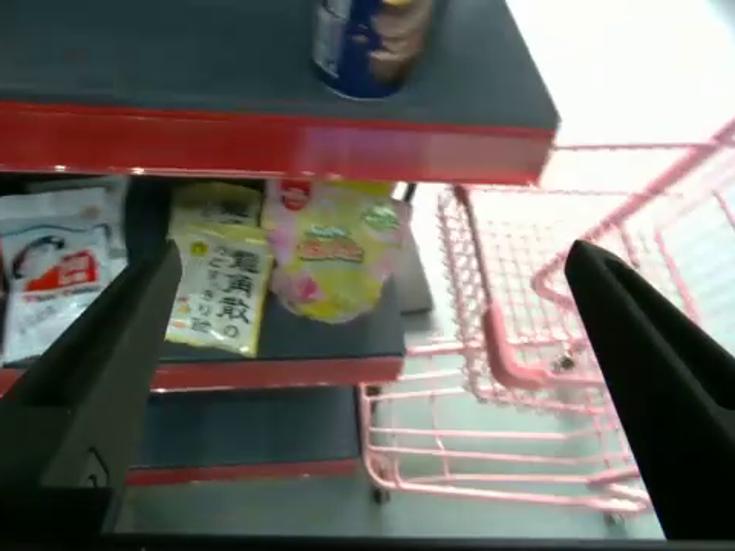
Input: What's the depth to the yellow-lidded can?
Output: No yellow-lidded can in view
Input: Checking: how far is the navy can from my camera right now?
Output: 28.3 centimeters
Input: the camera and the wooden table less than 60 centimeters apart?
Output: No wooden table visible
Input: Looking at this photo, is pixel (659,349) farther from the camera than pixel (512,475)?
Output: No
